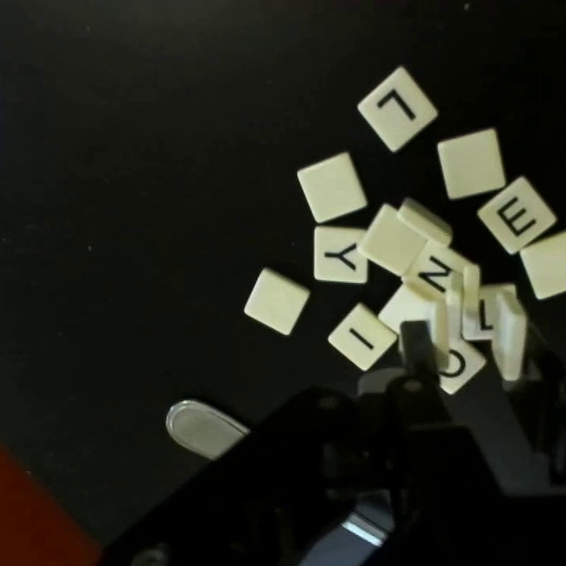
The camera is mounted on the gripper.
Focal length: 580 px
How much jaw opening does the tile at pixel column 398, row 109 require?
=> Somewhere near 19 millimeters.
